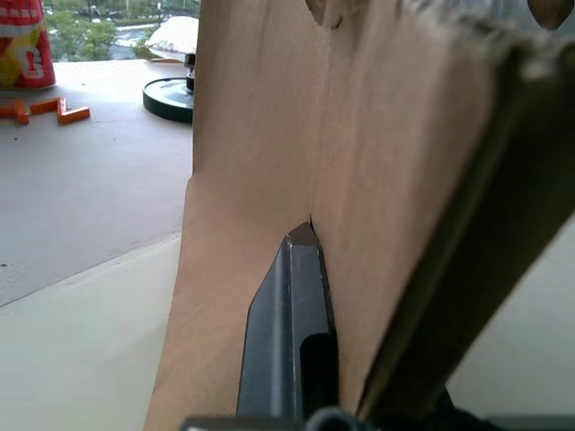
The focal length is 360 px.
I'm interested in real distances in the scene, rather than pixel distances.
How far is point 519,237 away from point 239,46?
0.419 feet

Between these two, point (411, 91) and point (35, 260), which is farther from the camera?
point (35, 260)

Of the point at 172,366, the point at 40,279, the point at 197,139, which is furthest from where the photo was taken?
the point at 197,139

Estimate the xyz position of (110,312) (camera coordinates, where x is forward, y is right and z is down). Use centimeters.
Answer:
(13.9, -7.1, 3.8)

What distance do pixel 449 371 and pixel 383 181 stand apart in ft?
0.144

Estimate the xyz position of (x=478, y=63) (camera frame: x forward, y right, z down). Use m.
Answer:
(0.045, 0.024, -0.020)

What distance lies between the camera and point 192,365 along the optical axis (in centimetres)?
10.7

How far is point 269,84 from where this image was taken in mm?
129

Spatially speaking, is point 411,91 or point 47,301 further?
point 47,301

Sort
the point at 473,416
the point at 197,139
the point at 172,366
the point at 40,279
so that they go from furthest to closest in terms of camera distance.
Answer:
the point at 197,139, the point at 40,279, the point at 172,366, the point at 473,416

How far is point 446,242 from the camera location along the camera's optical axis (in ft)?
0.192

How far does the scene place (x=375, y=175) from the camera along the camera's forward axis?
77mm

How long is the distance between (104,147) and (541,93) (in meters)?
0.306

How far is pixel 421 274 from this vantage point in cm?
6.3

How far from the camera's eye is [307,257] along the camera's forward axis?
7.7 centimetres

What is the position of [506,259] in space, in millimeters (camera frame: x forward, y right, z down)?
(62, 38, 7)

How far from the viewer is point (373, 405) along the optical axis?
7.4cm

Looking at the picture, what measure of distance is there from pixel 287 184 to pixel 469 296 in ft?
0.230

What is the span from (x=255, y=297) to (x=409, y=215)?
0.115ft

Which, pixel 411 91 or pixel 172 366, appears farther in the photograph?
pixel 172 366

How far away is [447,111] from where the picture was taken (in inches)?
2.11

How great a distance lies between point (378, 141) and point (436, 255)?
1.12 inches

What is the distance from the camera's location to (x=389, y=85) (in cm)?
7.4
